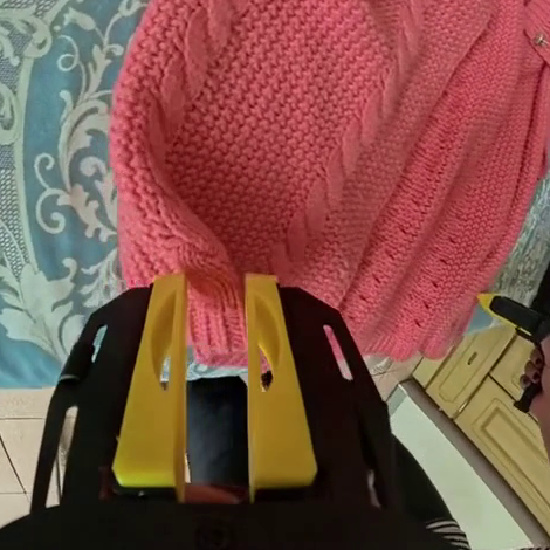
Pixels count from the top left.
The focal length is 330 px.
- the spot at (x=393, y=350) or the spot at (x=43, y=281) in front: the spot at (x=43, y=281)
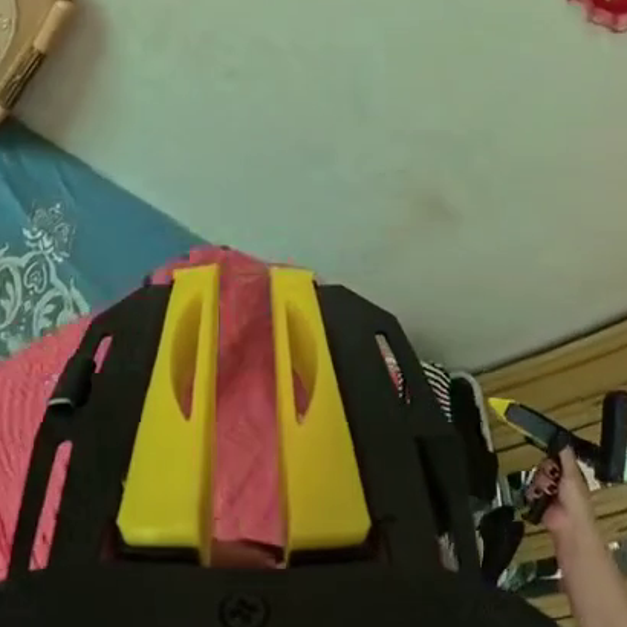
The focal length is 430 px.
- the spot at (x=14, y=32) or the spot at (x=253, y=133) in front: the spot at (x=14, y=32)
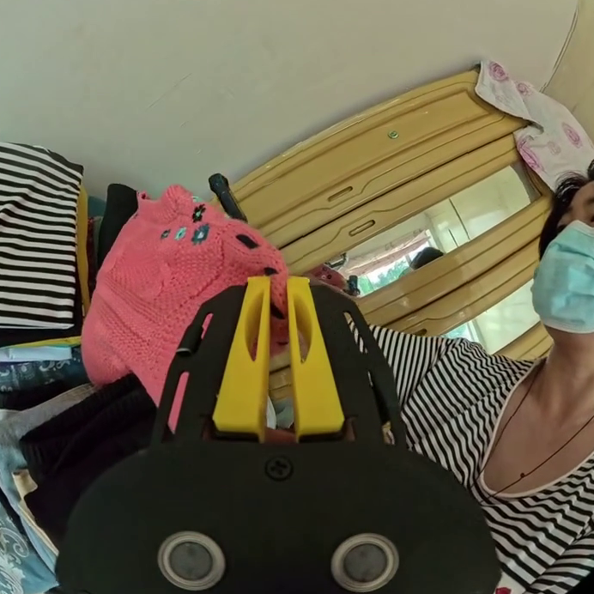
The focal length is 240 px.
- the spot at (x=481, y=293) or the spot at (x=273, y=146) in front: the spot at (x=481, y=293)
